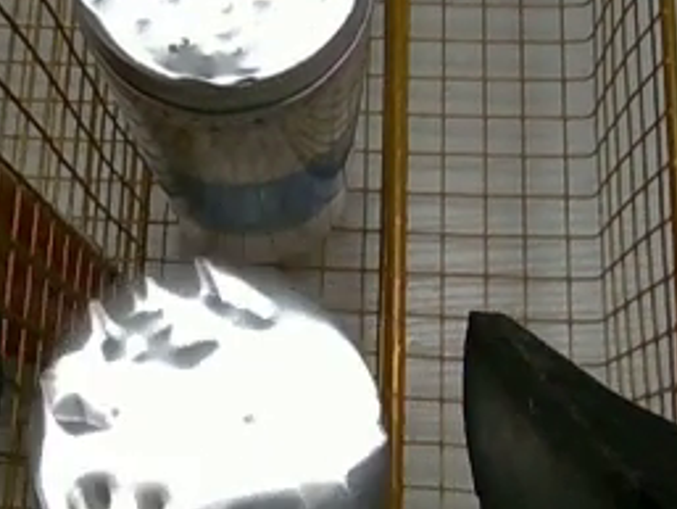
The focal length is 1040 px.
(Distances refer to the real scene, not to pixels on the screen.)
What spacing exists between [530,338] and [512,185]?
24.6cm

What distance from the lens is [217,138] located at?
20.6cm

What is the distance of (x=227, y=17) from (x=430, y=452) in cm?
20.2

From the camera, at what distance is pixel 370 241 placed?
0.364 meters

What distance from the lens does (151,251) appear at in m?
0.359

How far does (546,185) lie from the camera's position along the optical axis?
372 millimetres

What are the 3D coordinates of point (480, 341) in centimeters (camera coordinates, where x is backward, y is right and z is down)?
(-13.9, 1.9, 1.1)

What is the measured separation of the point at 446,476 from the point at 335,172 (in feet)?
0.428

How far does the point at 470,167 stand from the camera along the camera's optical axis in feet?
1.222

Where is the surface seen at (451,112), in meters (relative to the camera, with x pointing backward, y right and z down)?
(-0.377, 0.040, -0.052)

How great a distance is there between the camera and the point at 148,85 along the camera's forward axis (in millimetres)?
190

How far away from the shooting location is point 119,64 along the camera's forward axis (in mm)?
189

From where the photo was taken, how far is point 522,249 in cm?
36.6

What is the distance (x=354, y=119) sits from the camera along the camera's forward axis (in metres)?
0.243

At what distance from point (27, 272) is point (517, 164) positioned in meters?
0.206

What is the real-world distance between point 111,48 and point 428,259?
196 mm

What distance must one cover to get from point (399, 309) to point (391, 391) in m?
0.016

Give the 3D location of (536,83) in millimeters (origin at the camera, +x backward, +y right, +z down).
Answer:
(-380, 71, -63)
